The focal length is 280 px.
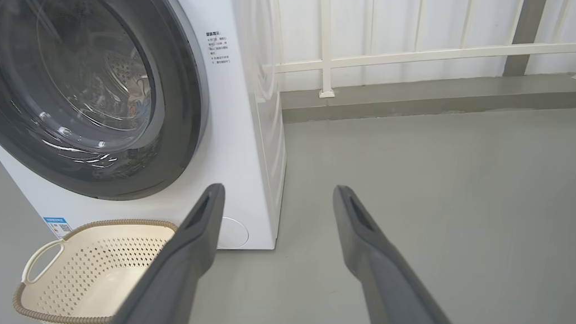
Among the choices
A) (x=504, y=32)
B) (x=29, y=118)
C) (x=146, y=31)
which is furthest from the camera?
(x=504, y=32)

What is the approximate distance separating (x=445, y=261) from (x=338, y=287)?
22.7 centimetres

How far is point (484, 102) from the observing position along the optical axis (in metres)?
1.112

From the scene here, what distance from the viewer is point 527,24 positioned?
3.516ft

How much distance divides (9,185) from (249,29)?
49.31 inches

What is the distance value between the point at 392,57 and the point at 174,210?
1.036 metres

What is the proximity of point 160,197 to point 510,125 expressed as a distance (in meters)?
1.189

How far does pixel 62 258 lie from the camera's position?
1.804 ft

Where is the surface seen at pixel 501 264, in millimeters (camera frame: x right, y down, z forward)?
(417, 201, 566)

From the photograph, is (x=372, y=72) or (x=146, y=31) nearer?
(x=146, y=31)

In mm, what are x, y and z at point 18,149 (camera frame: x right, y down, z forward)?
(-521, -22, 492)

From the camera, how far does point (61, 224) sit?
0.642 metres

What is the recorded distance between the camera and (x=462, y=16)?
1092 millimetres

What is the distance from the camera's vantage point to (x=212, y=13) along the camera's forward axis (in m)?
0.368

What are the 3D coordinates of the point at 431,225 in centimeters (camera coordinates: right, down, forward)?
(33.2, 14.7, 66.8)

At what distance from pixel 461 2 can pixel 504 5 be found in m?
0.163

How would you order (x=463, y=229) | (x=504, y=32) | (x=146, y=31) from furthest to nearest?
(x=504, y=32) → (x=463, y=229) → (x=146, y=31)

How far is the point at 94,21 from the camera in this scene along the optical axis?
0.422 m

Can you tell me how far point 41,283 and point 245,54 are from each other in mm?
579

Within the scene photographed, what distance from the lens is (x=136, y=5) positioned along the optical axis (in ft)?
1.103

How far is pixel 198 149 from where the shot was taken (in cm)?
49.6

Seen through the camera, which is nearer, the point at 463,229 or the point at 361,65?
the point at 463,229
